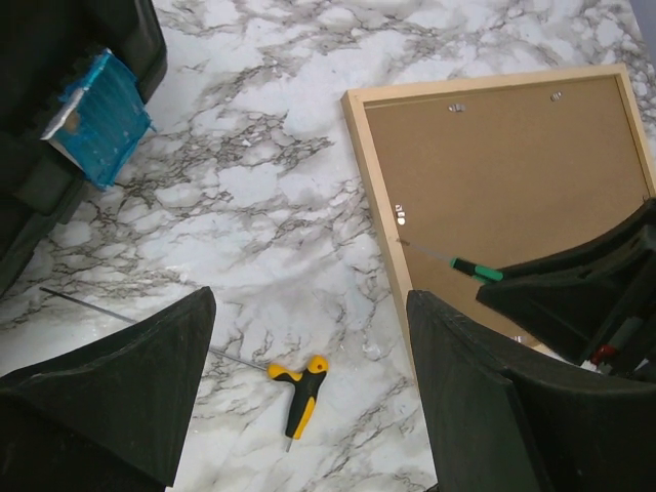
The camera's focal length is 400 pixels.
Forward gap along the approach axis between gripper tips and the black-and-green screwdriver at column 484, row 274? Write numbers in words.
Ten centimetres
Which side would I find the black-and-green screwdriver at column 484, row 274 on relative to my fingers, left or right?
Right
